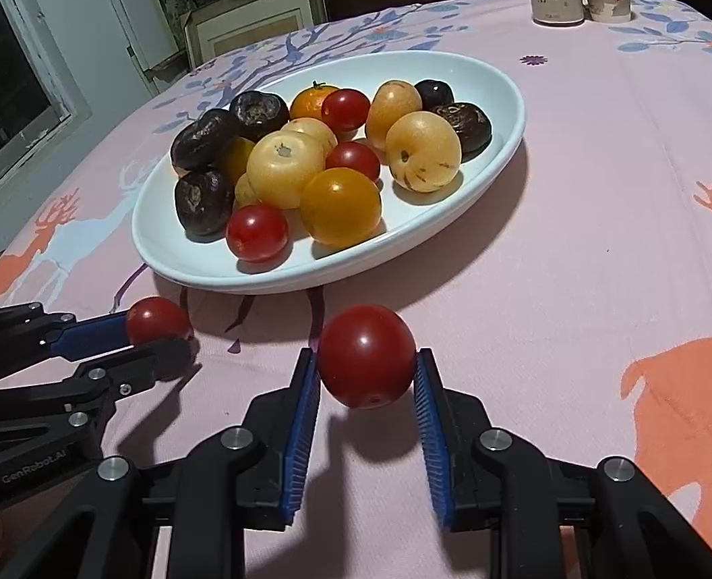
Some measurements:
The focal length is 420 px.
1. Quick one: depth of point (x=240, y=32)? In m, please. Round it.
1.29 m.
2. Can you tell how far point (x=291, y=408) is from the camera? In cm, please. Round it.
10 cm.
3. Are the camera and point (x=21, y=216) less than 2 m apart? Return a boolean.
True
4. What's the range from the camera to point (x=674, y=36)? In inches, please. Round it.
11 in.
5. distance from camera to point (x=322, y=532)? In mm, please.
124 mm.
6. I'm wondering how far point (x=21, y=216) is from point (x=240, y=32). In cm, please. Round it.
103 cm.
